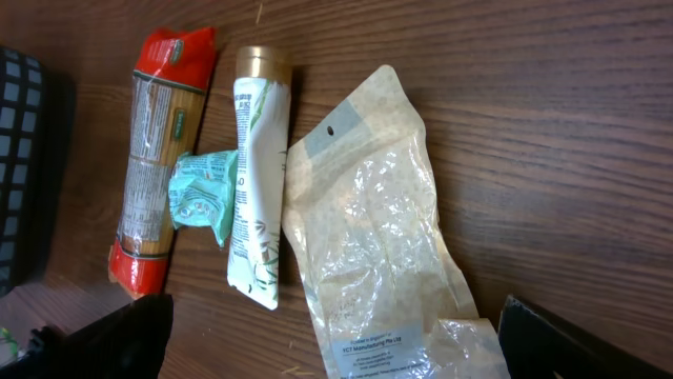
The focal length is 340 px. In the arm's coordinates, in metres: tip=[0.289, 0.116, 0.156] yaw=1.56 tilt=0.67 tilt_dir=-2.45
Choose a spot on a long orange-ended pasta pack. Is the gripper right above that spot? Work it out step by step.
Long orange-ended pasta pack: pixel (174, 66)
Where the gripper would land: (431, 256)
Offset right in the image: about -0.244 m
Offset up in the image: about 0.168 m
Image right, in the arm's axes = (cos(yaw), sin(yaw)) = (cos(1.56), sin(1.56)) = (0.011, 1.000)
Image up, in the arm's axes = (-sin(yaw), cos(yaw)) = (-1.000, 0.011)
Move = offset right * image right + offset up * image up = -0.244 * (0.011, 1.000) + 0.168 * (-1.000, 0.011) = (-0.171, -0.242) m
Goal = tip + move = (0.289, 0.116) + (-0.171, -0.242) = (0.118, -0.126) m
Length of the move = sqrt((-0.171)^2 + (-0.242)^2) = 0.296 m
Lined up (within 0.02 m)? 0.296 >= 0.02, so no
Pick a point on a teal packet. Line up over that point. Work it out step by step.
Teal packet: pixel (202, 183)
Where the gripper would land: (431, 256)
Offset right in the image: about -0.211 m
Offset up in the image: about 0.053 m
Image right, in the arm's axes = (cos(yaw), sin(yaw)) = (cos(1.56), sin(1.56)) = (0.011, 1.000)
Image up, in the arm's axes = (-sin(yaw), cos(yaw)) = (-1.000, 0.011)
Move = offset right * image right + offset up * image up = -0.211 * (0.011, 1.000) + 0.053 * (-1.000, 0.011) = (-0.055, -0.210) m
Goal = tip + move = (0.289, 0.116) + (-0.055, -0.210) = (0.234, -0.094) m
Length of the move = sqrt((-0.055)^2 + (-0.210)^2) = 0.217 m
Lined up to begin with (within 0.02 m)? 0.217 >= 0.02, so no
